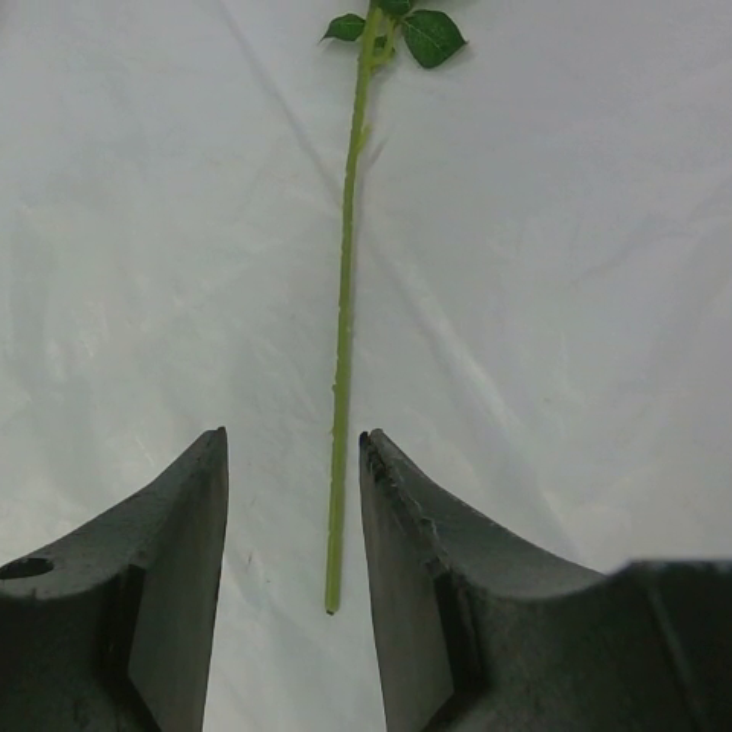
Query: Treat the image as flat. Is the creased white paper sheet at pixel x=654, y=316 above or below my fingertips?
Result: Above.
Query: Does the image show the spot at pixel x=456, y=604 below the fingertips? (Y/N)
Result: Y.
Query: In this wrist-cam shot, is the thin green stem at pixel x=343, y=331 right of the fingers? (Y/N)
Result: Y.
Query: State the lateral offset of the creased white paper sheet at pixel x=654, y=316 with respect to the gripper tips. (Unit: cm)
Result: right by 15.8
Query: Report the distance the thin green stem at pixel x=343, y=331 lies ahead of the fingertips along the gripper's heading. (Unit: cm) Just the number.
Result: 11.8
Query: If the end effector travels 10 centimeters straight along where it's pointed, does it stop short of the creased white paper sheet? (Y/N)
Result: Y.
